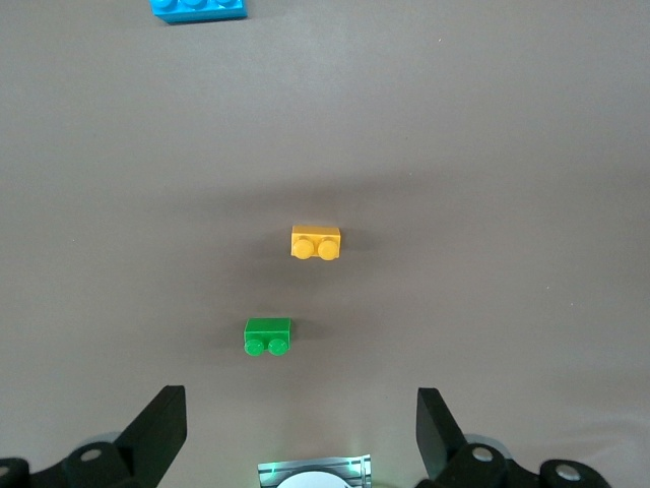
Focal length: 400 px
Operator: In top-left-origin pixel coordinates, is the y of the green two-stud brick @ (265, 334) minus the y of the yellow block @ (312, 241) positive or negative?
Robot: Positive
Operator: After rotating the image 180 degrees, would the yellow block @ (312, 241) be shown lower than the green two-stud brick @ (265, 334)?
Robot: Yes
